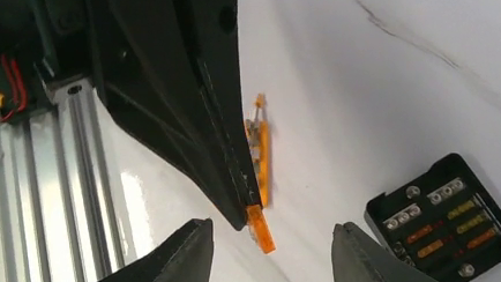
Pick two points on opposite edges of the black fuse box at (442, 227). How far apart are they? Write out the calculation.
Physical size ≈ 8.5 cm
Opposite edges: (409, 183), (478, 275)
Size in the image = √((478 − 409)² + (275 − 183)²) = 115 px
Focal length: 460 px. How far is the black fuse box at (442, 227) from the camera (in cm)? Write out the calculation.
Distance from the camera = focal length × physical size / size in the image = 460 × 8.5 / 115 = 34.0 cm
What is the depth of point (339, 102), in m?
0.407
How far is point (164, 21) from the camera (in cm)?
14.6
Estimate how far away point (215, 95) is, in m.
0.165
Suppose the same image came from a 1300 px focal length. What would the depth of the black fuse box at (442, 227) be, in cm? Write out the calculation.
Distance from the camera = focal length × physical size / size in the image = 1300 × 8.5 / 115 = 96.1 cm
